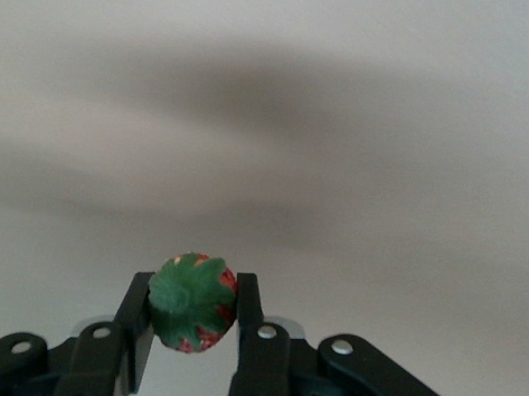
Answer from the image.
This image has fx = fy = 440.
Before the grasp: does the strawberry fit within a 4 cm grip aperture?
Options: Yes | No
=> Yes
